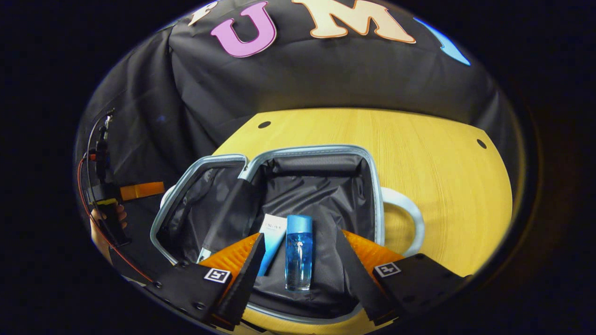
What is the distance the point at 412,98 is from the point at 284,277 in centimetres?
70.8

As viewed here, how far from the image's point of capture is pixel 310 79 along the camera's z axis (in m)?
0.474

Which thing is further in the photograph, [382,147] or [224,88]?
[224,88]

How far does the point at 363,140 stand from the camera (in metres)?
0.387

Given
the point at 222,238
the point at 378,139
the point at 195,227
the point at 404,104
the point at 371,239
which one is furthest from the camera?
the point at 404,104

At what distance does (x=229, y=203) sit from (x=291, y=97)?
1.734 ft

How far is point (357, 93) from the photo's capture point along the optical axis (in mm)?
471

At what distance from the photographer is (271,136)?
1.665ft

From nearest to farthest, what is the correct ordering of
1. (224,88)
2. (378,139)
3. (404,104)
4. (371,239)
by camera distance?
(371,239) → (378,139) → (404,104) → (224,88)

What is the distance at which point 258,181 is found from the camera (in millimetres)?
298

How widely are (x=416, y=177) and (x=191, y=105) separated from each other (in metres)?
1.022

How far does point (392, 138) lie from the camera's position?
1.193ft

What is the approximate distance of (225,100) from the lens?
0.636 metres

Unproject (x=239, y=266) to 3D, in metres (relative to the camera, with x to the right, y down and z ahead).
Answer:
(-0.041, 0.077, 0.078)

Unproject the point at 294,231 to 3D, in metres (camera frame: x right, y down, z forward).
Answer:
(-0.006, 0.106, 0.204)

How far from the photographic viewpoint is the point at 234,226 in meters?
0.221

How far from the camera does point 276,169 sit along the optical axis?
1.053 ft

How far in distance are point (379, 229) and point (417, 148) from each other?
12.14 inches

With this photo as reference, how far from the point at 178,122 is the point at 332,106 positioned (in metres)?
0.786

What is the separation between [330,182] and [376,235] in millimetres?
160

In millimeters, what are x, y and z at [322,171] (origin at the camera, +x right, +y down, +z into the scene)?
(48, 9, 292)

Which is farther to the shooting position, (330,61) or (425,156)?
(330,61)
